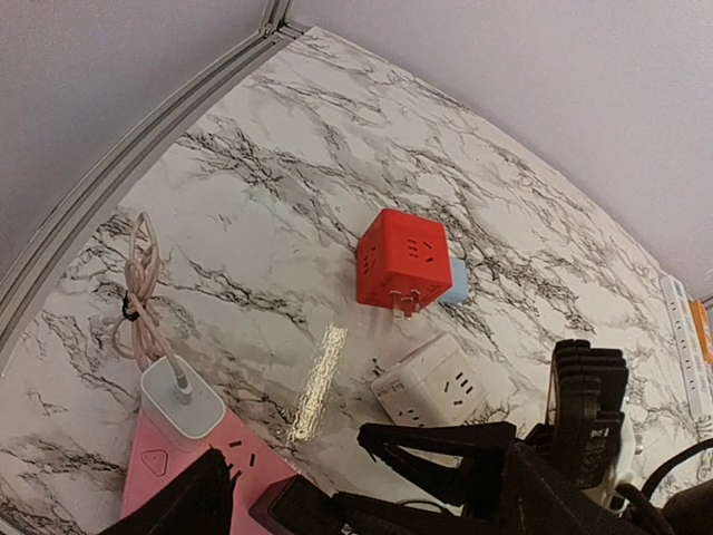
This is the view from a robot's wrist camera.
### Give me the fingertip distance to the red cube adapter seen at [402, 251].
That's about 20.2 cm.

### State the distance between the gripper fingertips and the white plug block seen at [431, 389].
Roughly 15.2 cm.

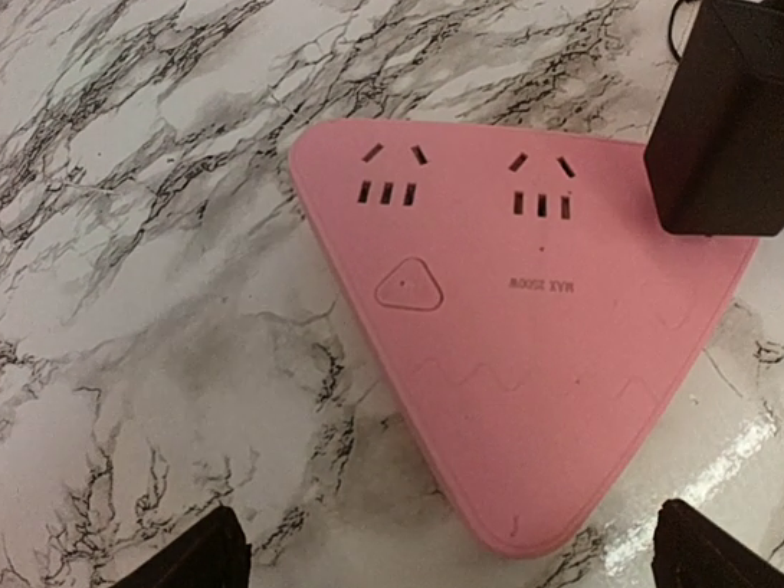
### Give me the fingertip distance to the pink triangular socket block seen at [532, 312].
That's about 5.4 cm.

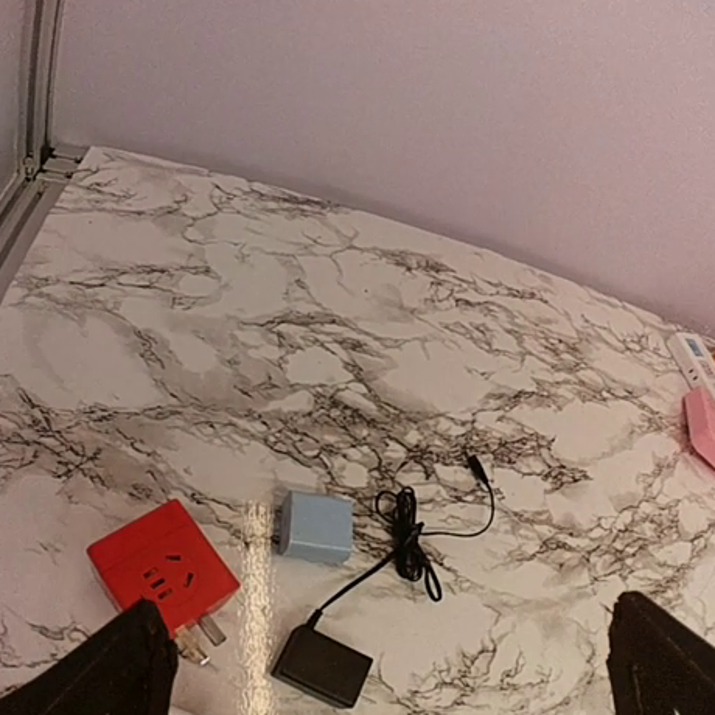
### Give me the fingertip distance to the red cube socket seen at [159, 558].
That's about 18.8 cm.

